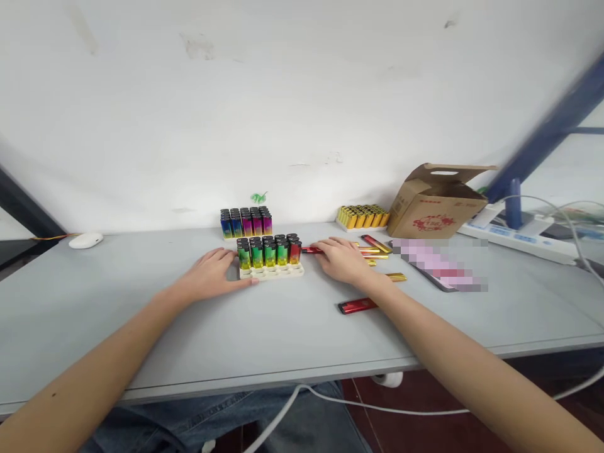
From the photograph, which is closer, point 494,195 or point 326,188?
point 326,188

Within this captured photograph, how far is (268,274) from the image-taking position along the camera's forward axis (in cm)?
36.2

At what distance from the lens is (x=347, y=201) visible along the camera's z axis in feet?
1.827

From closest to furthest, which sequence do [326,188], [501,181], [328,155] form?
[328,155] → [326,188] → [501,181]

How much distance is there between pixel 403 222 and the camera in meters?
0.498

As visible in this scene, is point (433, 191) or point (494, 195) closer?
point (433, 191)

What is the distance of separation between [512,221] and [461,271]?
33.8 cm

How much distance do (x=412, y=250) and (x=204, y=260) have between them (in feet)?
1.643

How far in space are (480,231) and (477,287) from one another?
9.16 inches

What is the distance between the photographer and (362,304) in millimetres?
321

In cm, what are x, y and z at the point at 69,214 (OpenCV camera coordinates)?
(-57.9, -4.0, 42.6)

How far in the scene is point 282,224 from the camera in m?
0.558

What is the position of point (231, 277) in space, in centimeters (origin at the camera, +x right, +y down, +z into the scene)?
(-13.5, 12.7, 36.4)

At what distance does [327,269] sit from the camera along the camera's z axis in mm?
363

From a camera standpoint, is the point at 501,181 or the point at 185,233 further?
the point at 501,181

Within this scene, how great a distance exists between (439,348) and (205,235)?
0.472 m

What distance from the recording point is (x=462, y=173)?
0.465 meters

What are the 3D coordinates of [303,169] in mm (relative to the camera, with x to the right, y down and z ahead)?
(0, -174, 468)

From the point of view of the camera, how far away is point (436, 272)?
1.332 feet

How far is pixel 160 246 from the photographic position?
0.427m

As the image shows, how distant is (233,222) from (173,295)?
22.8cm

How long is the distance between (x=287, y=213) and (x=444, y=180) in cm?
36.5

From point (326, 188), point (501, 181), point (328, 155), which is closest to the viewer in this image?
point (328, 155)
